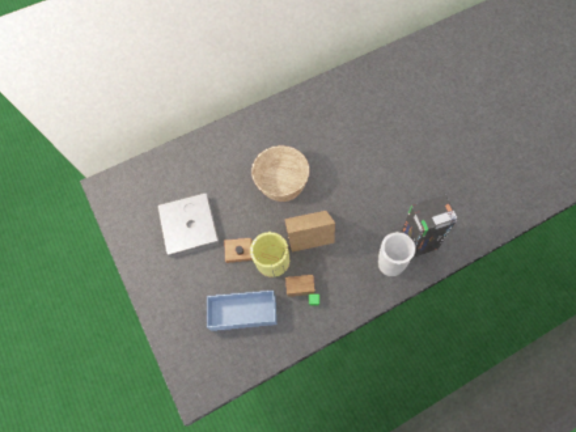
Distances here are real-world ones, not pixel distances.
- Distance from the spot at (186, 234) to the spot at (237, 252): 127 mm
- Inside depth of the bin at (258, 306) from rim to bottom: 37 mm
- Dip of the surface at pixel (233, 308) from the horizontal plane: 0 deg
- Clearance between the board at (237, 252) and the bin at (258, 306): 86 mm
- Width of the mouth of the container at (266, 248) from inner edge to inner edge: 72 mm
